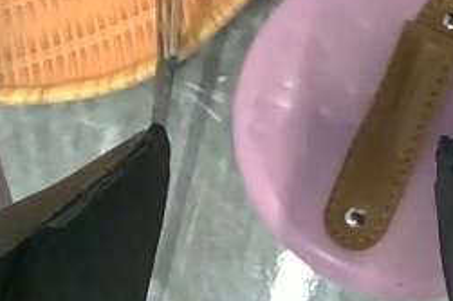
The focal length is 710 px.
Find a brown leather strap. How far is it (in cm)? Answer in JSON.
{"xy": [441, 38], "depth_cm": 20.0}
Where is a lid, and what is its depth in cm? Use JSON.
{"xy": [313, 74], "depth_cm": 21.1}
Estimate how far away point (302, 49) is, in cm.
21.3
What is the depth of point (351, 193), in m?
0.206
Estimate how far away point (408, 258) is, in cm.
20.5
